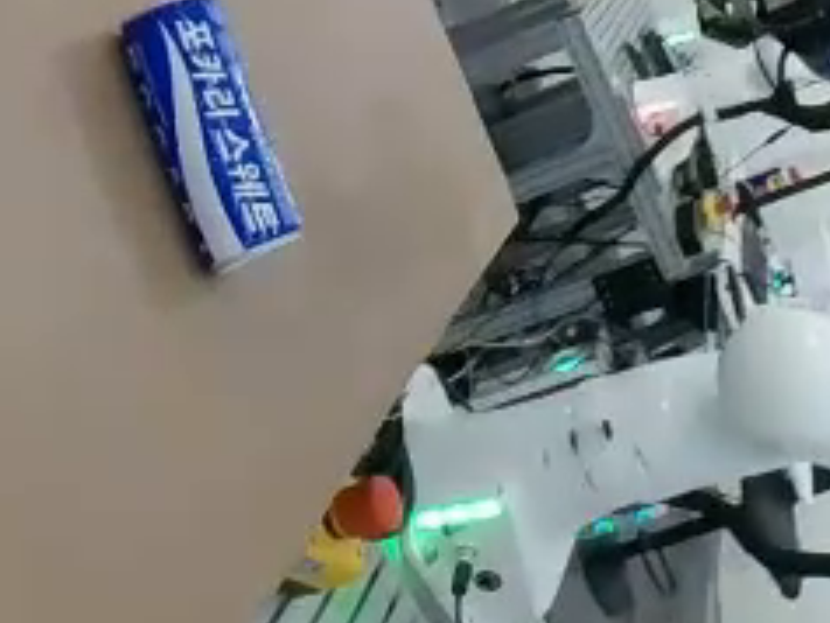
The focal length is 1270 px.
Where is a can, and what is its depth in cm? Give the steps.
Pixel: (211, 134)
Edges: (154, 150), (256, 112)
Size in pixels = √((256 - 154)² + (150 - 112)²) = 109 px
Physical size ≈ 5.3 cm
Depth = focal length × physical size / size in pixels = 1270 × 5.3 / 109 = 61.8 cm
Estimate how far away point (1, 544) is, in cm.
42.3
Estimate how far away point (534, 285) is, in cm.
299.3
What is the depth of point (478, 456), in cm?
101.6
